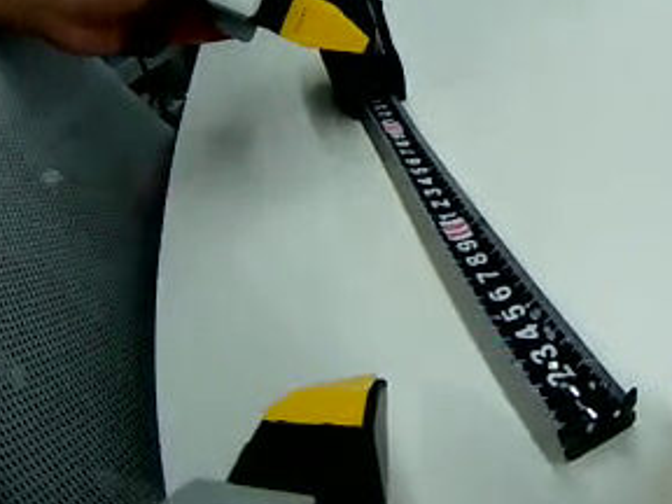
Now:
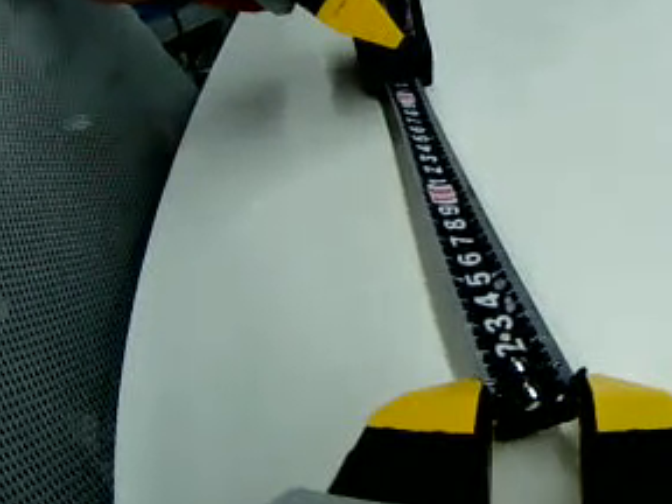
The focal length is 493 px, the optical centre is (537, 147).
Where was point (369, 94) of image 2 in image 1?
[349, 115]
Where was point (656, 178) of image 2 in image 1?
[639, 163]
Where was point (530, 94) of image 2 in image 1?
[506, 97]
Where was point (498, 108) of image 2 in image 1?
[477, 114]
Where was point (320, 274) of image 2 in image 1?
[337, 295]
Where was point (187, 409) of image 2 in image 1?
[231, 447]
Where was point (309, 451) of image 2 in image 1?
hidden
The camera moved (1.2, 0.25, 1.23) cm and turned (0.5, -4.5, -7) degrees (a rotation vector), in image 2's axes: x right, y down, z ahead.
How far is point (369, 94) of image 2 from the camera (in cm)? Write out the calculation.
Same point in image 1: (349, 115)
Lens distortion: too large to triangulate
Depth ≈ 30.2 cm
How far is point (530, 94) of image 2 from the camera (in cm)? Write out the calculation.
Same point in image 1: (506, 97)
Lens distortion: small
Corrected for the turn = (506, 97) rotated by (-0.5, 4.5, 7) degrees = (551, 100)
Disparity in x = 551 - 530 = 21 px
Pixels from centre = 551 - 537 = 14 px
Depth = (focal length · move right - pixels from centre · move ahead) / disparity = (493 · 1.2 - 14 · 1.23) / 21 = (591.6 - 17.22) / 21 = 574.38 / 21 = 27.4 cm
